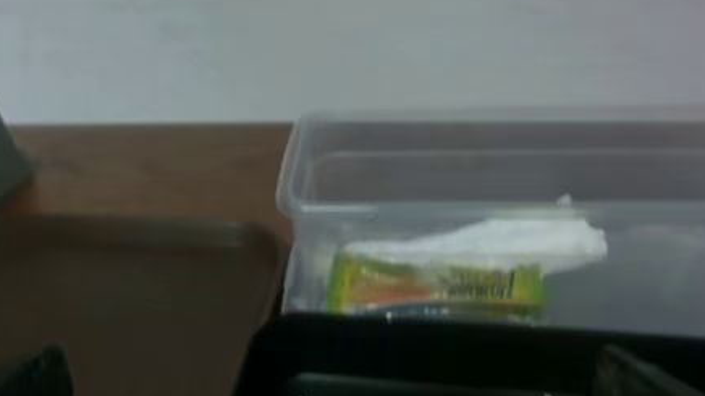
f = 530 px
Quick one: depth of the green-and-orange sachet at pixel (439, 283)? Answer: ~32.9 centimeters
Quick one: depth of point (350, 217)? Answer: ~26.6 centimeters
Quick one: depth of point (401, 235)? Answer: ~28.2 centimeters
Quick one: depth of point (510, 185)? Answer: ~39.4 centimeters
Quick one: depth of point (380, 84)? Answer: ~59.3 centimeters
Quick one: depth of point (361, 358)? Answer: ~29.4 centimeters
